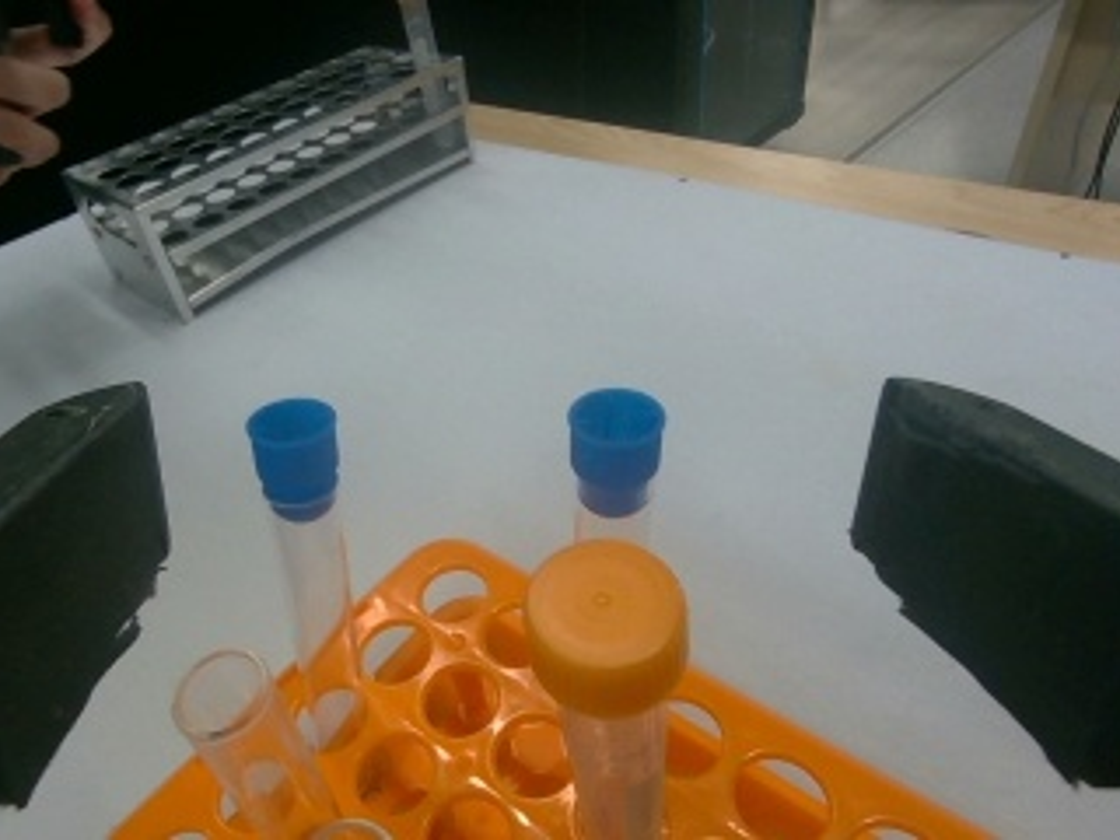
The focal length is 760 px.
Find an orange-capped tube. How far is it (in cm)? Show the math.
Pixel: (607, 603)
Edge pixels: (544, 689), (673, 689)
Size in the image = 673 - 544 = 129 px
Real size ≈ 1.6 cm
Distance = focal length · real size / size in the image = 760 · 1.6 / 129 = 9.4 cm
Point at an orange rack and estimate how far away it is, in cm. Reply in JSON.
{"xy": [446, 761], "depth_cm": 16.8}
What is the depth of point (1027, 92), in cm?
208.0
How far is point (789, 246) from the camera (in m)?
0.397
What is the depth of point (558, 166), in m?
0.523
